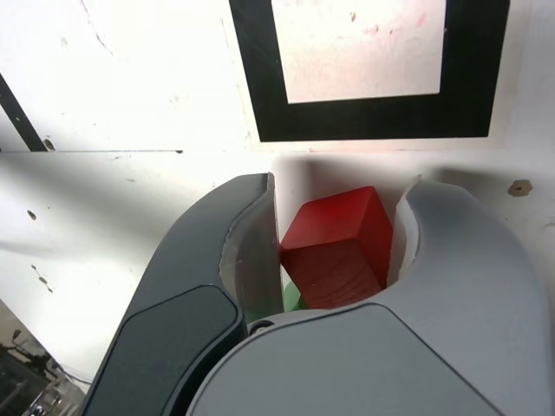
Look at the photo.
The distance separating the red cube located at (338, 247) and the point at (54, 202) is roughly 10.0 in.
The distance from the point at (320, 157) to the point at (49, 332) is 20.3 in.
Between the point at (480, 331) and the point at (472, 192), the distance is 4.0 in.
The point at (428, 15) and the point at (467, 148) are 2.1 in apart.
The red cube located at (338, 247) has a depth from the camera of 4.9 in.
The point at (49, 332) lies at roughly 19.0 in from the camera.
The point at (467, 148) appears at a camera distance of 5.3 in.
